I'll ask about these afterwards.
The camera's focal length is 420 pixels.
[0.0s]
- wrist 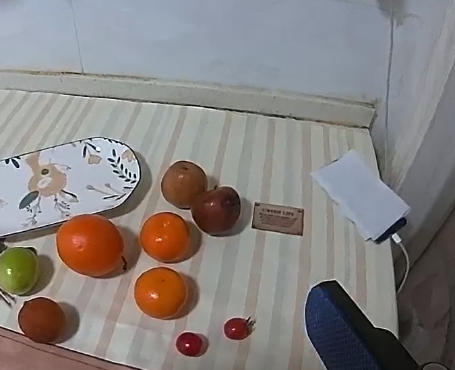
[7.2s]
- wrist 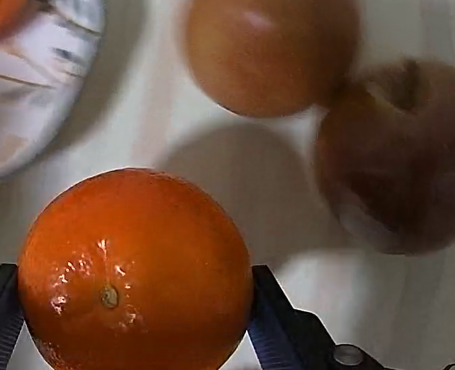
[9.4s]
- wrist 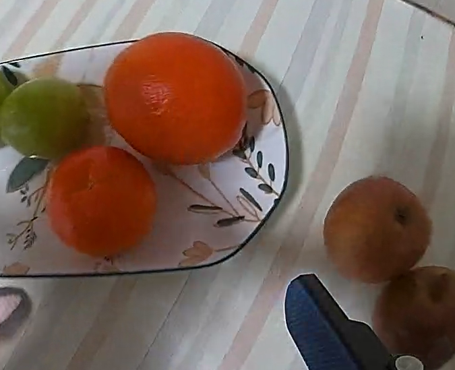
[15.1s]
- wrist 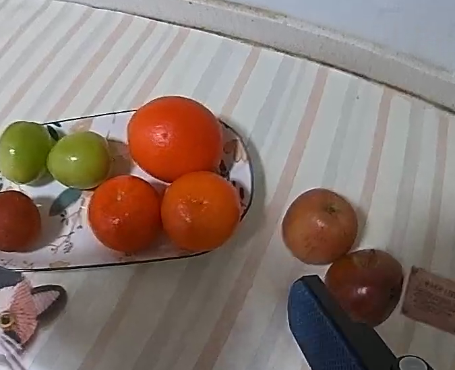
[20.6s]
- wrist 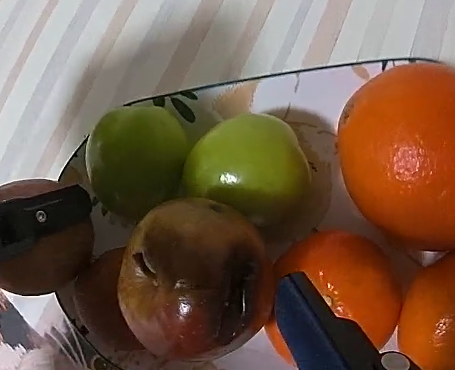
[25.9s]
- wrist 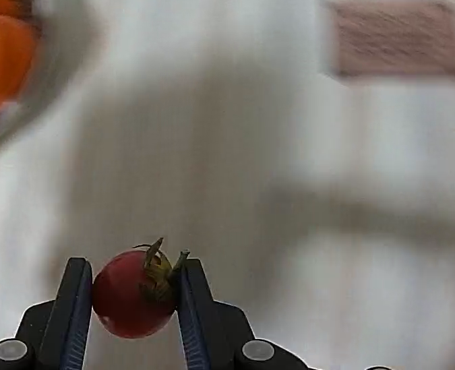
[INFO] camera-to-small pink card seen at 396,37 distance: 0.20 m
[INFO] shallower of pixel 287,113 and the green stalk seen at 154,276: the green stalk seen at 154,276
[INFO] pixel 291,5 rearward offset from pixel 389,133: 0.03 m
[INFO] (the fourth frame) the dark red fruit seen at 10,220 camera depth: 0.32 m
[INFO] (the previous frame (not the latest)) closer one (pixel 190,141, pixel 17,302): pixel 190,141
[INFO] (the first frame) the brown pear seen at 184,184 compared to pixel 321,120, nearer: the brown pear seen at 184,184
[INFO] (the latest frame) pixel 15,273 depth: 0.25 m
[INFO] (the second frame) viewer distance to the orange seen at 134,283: 0.09 m
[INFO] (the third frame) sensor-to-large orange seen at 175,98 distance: 0.21 m
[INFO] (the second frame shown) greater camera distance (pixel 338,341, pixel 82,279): pixel 338,341
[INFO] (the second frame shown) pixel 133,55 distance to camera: 0.17 m
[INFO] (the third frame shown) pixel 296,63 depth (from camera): 0.31 m
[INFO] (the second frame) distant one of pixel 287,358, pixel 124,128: pixel 124,128
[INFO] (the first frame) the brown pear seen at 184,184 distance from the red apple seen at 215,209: 0.06 m
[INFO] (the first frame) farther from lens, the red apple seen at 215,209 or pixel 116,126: pixel 116,126
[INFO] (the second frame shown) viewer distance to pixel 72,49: 0.16 m
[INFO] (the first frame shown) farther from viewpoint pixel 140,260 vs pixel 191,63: pixel 191,63
